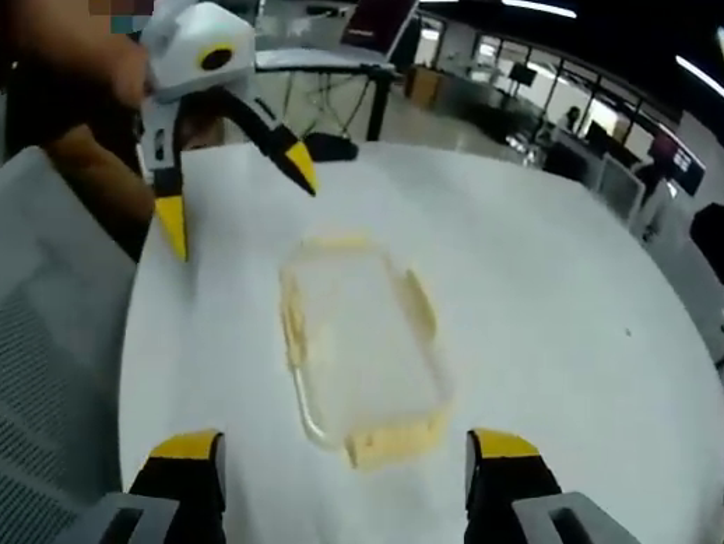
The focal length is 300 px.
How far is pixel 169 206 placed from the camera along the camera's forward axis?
175 millimetres

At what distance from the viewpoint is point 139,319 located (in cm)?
18.9

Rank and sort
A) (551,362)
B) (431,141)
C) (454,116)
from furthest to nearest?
(454,116) → (431,141) → (551,362)

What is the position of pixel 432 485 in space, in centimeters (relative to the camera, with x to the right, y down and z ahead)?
(4.8, 13.6, 15.0)

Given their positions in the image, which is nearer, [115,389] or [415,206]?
[115,389]

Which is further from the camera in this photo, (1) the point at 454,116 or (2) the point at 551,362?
(1) the point at 454,116

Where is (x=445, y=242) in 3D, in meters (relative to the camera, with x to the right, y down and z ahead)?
(0.097, -0.035, 0.336)

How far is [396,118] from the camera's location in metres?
3.54

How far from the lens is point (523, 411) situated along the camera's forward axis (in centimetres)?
19.8

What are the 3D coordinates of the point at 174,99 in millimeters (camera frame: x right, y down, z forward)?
(-139, -136, 164)

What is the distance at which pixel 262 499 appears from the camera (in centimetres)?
12.7

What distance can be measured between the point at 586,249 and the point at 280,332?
0.55 m

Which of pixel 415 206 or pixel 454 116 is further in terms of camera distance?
pixel 454 116

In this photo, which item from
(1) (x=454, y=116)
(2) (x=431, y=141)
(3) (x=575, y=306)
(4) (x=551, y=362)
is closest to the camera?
(4) (x=551, y=362)

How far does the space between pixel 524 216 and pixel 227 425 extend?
1.685 ft

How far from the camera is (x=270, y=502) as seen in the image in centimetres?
12.6

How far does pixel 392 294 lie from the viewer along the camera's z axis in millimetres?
260

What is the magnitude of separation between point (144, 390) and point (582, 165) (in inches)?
178.85

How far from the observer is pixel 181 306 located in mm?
207

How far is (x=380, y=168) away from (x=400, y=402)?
1.186 ft

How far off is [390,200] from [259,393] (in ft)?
0.94

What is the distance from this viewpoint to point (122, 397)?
143mm

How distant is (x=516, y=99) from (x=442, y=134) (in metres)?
2.00
